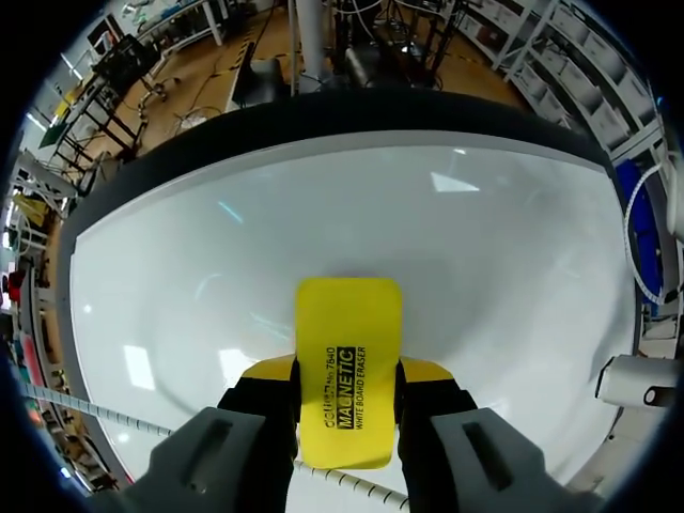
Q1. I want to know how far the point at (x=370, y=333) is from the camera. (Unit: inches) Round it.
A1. 4 in.

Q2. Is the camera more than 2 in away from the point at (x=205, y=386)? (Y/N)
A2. Y.

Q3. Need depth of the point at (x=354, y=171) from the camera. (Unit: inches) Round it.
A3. 5 in.

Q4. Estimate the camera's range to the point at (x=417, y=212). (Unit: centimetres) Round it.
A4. 14 cm.

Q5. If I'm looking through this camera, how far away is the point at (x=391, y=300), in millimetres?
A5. 96 mm.

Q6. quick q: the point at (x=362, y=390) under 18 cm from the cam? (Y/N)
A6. Y.

